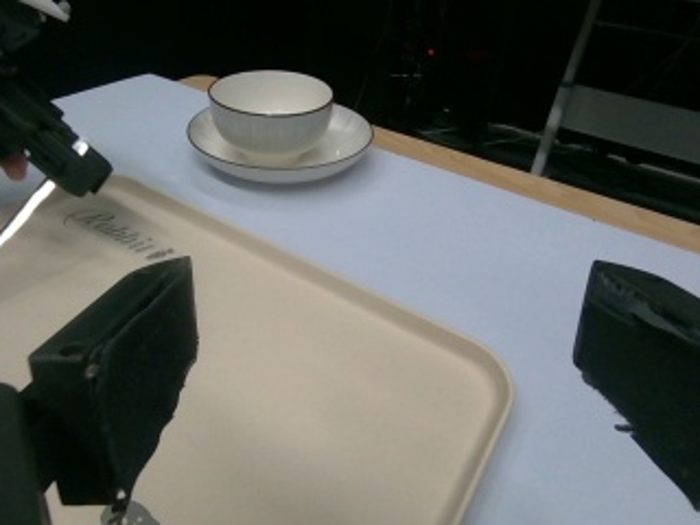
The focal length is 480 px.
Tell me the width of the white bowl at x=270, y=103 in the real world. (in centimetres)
10.0
